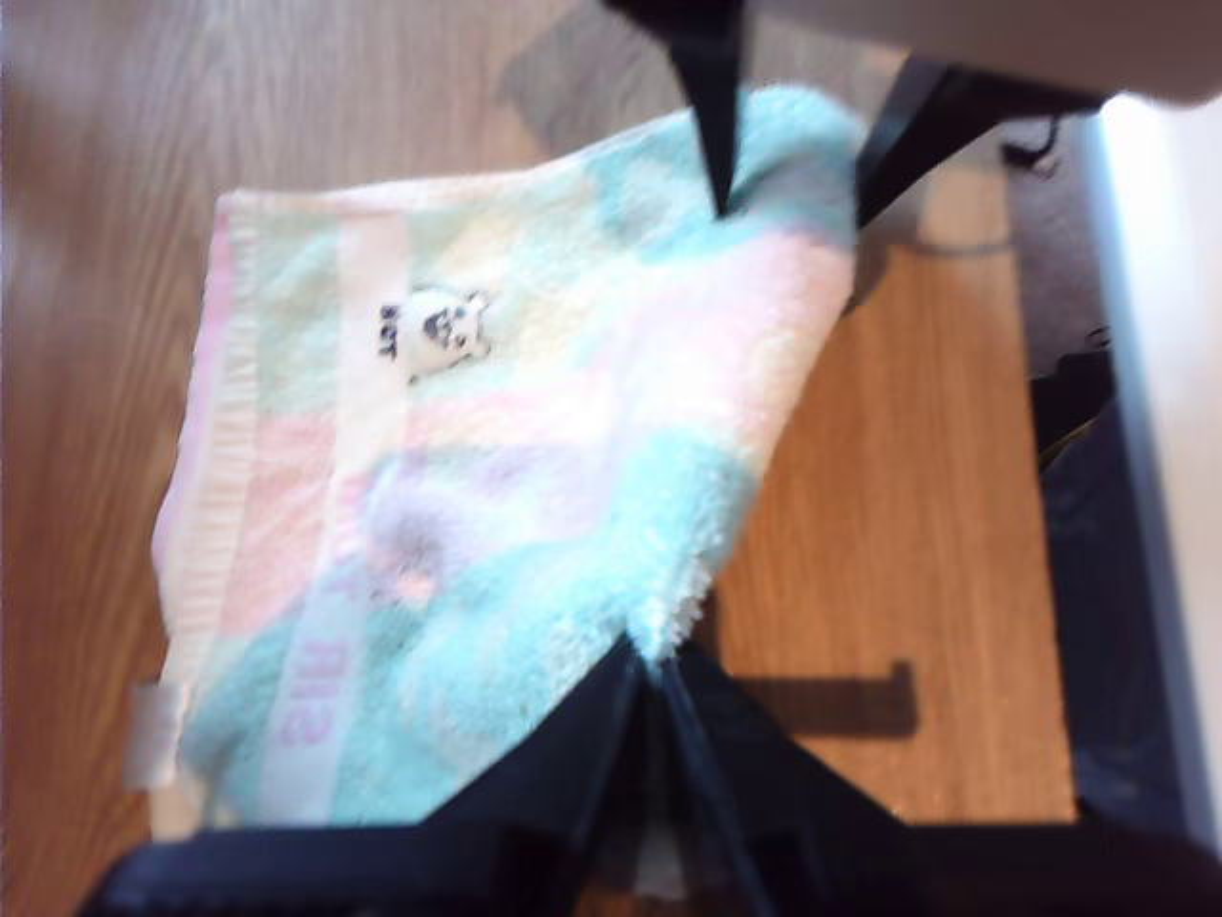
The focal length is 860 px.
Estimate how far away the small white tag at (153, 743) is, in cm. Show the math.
Physical span ~ 3.3 cm
Opposite edges: (148, 788), (161, 682)
Apparent span = sqrt((161 - 148)**2 + (788 - 682)**2) = 107 px
Distance = focal length * physical span / apparent span = 860 * 3.3 / 107 = 26.5 cm
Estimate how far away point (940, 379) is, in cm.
26.6
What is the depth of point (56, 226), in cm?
33.3
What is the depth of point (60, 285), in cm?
32.7
